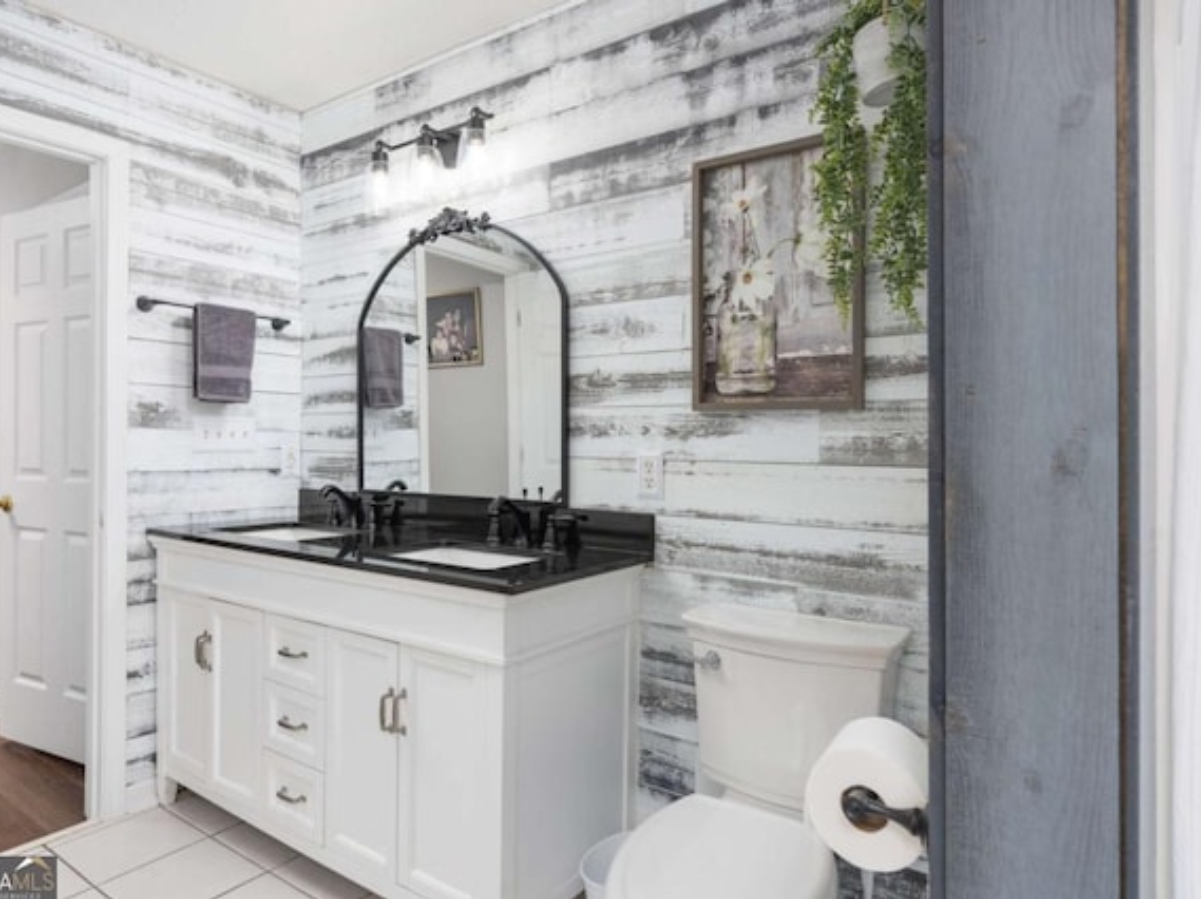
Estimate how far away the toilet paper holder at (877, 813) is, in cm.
86.9
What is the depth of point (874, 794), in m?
0.882
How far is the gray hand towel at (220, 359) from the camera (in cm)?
263.5
